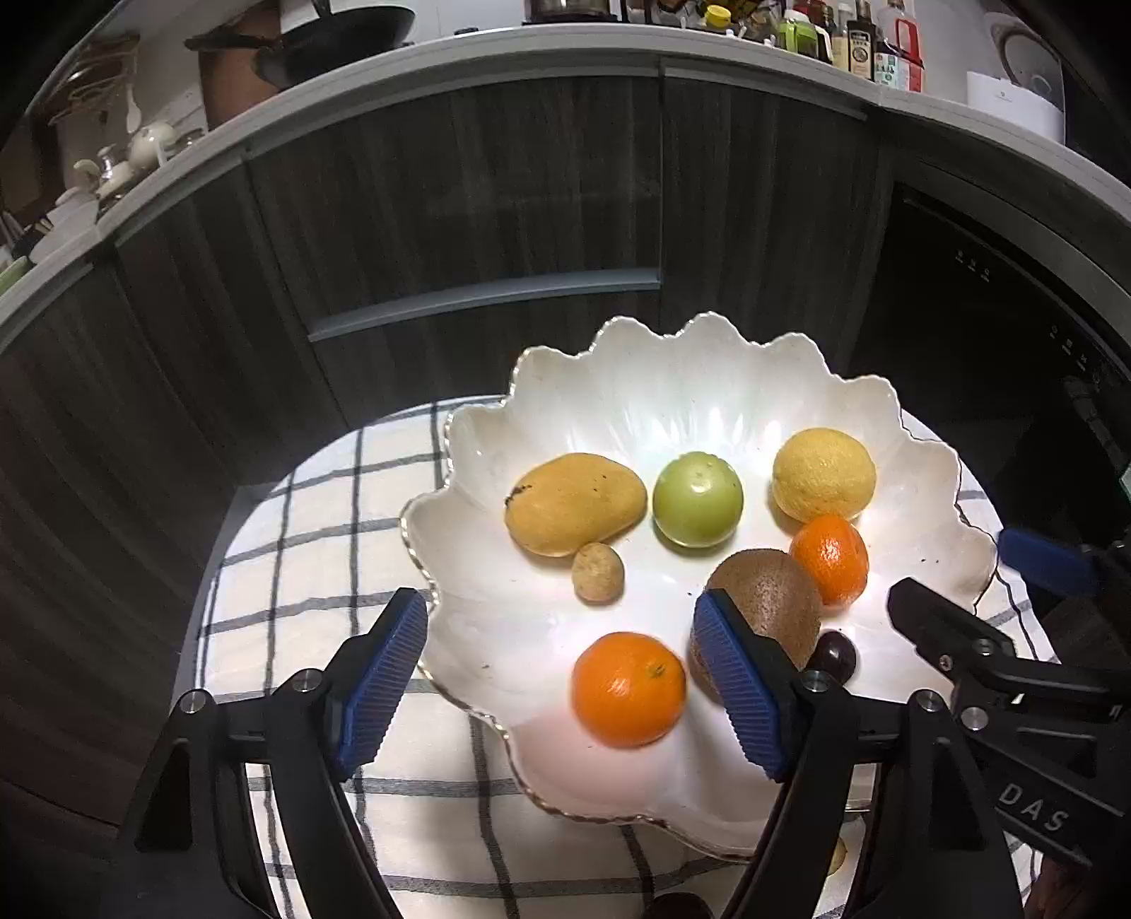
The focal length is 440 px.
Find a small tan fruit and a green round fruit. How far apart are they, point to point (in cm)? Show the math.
Small tan fruit: at (597, 572), depth ≈ 19.6 cm
Green round fruit: at (696, 498), depth ≈ 20.2 cm
Offset across the image ≈ 5.9 cm
Depth offset = 20.2 − 19.6 = 0.6 cm
Total distance = √(offset across the image² + depth offset²) = √(5.9² + 0.6²) = 5.9 cm
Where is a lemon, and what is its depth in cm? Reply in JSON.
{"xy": [823, 473], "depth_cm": 19.1}
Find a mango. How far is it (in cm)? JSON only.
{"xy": [574, 503], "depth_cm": 20.7}
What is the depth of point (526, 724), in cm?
14.2
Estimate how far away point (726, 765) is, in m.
0.146
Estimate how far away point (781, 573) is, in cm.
15.5
